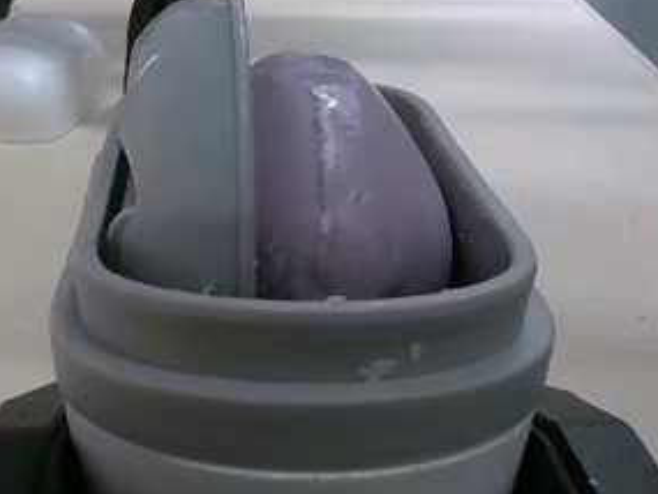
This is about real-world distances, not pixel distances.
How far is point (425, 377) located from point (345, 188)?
1.8 centimetres

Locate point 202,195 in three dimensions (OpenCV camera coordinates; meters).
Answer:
(-0.010, -0.004, 0.072)

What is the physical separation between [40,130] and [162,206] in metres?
0.261

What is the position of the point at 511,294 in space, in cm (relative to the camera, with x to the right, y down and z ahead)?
(1.3, 0.4, 6.9)

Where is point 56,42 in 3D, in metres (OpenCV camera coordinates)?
(-0.096, -0.073, 0.320)

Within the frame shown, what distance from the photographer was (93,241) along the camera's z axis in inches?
2.82

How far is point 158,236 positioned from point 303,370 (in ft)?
0.057

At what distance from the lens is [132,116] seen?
7.8cm

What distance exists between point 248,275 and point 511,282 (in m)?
0.020

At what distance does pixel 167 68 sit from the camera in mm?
78

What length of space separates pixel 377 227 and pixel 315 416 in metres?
0.018

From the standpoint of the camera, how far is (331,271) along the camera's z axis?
0.073 metres

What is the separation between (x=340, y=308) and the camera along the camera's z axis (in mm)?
63

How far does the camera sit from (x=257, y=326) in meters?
0.062

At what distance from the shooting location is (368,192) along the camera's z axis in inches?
3.02

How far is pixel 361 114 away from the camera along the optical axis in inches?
3.23

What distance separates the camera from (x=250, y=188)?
7.3 centimetres

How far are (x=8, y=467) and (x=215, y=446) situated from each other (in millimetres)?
18
